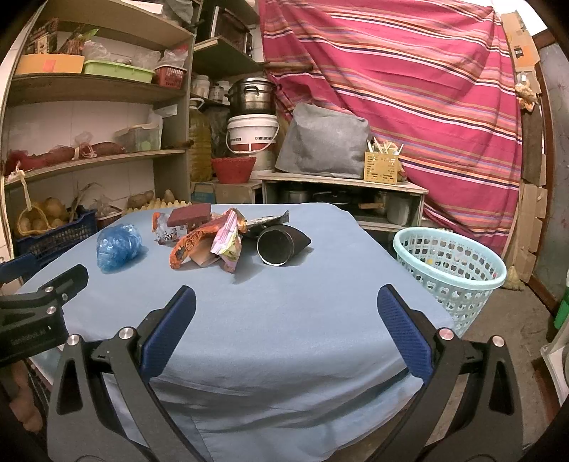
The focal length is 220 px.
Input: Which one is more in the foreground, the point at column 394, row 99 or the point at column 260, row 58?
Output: point at column 394, row 99
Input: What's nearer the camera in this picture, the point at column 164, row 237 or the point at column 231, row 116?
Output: point at column 164, row 237
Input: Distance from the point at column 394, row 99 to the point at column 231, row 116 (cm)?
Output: 95.6
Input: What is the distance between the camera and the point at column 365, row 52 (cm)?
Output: 93.5
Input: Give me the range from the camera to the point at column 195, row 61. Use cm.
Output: 91.5
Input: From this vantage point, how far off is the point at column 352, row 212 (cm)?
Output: 104.0
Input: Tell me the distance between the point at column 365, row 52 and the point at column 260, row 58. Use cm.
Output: 69.8
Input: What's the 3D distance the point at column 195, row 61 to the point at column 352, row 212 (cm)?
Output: 122.1
